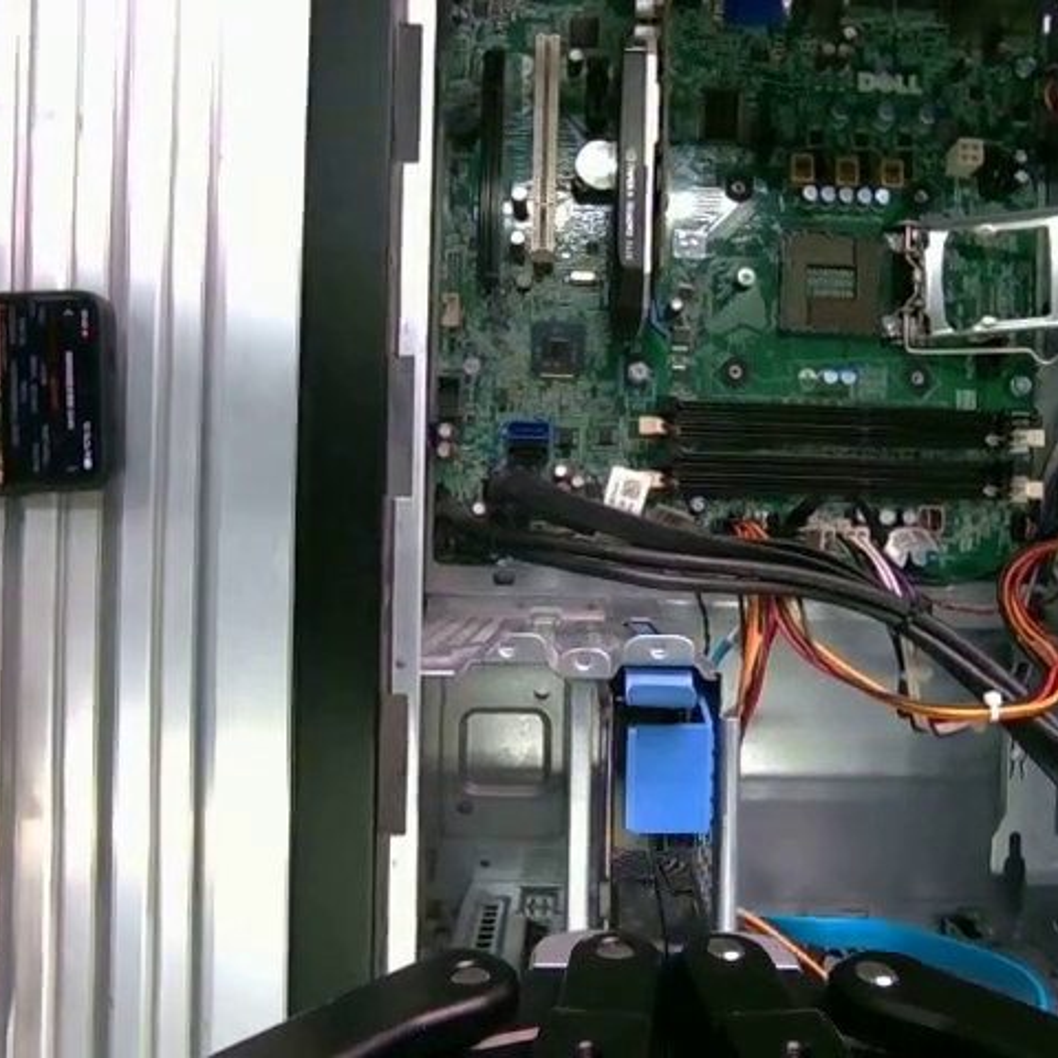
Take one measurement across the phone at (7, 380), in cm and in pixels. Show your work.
Actual span ≈ 7.8 cm
Edge pixels: (7, 294), (7, 490)
Span in the image = 490 - 294 = 196 px
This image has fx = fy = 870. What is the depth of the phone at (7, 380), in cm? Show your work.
Distance from the camera = focal length · actual span / span in the image = 870 · 7.8 / 196 = 34.6 cm
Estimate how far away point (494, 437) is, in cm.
34.4
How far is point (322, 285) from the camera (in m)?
0.190
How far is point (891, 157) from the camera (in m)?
0.349
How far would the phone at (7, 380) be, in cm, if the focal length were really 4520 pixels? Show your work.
Distance from the camera = focal length · actual span / span in the image = 4520 · 7.8 / 196 = 179.9 cm
